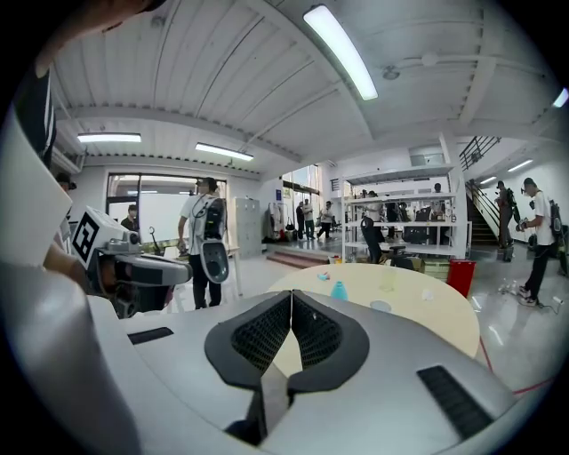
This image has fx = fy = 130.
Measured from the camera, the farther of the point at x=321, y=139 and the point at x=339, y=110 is the point at x=321, y=139.
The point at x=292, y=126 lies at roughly 2.22 metres from the camera.
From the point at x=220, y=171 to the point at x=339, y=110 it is 3.64 metres.
